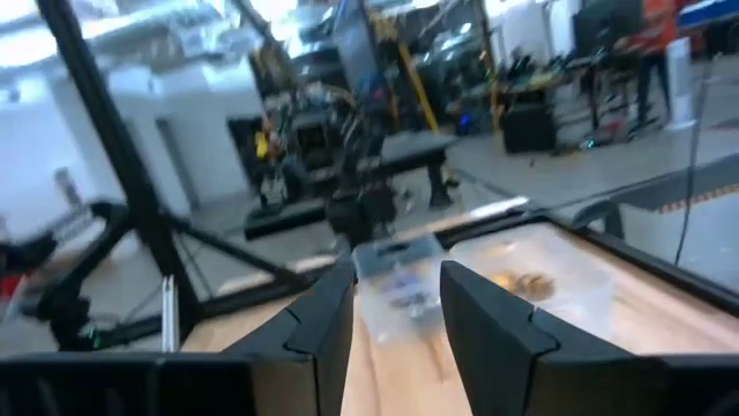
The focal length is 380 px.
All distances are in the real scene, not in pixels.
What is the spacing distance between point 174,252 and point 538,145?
15.046ft

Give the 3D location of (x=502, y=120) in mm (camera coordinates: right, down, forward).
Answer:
(1716, -1120, 4670)

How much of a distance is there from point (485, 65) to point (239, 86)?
3.224 meters

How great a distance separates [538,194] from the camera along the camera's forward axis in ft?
10.614

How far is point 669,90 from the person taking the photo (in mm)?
3942

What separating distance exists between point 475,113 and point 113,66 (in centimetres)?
461.3

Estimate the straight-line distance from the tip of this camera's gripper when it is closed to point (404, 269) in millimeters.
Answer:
584

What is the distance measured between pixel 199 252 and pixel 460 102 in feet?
16.630

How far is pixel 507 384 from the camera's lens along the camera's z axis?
2.69 inches

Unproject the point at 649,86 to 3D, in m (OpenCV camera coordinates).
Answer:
(3.118, -1.363, 4.063)

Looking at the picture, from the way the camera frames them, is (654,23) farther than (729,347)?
Yes

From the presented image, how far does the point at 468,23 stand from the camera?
4.906 metres

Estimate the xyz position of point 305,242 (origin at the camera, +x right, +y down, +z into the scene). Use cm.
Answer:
(-18.7, 9.9, 115.7)

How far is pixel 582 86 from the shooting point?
171.61 inches

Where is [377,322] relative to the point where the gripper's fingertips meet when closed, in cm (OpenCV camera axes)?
(0.6, 14.8, 44.4)

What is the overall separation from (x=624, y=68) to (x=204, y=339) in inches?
196.26

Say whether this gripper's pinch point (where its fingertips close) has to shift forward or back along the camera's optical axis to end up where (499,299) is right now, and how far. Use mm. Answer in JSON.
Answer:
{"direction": "back", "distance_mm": 30}

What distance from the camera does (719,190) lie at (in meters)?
2.468

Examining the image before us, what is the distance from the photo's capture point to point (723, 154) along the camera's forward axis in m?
3.013

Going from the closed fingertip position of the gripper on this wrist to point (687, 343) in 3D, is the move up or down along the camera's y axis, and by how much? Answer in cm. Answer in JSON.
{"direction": "down", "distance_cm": 12.0}

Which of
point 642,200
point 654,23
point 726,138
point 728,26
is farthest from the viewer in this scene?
point 728,26

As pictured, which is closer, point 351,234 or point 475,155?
point 351,234

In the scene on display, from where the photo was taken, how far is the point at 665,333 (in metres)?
0.405

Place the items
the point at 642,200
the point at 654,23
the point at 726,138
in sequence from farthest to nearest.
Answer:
the point at 654,23 > the point at 726,138 > the point at 642,200

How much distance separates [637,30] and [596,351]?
16.696 ft

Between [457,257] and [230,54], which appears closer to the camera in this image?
[457,257]

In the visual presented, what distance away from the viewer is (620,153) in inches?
147.28
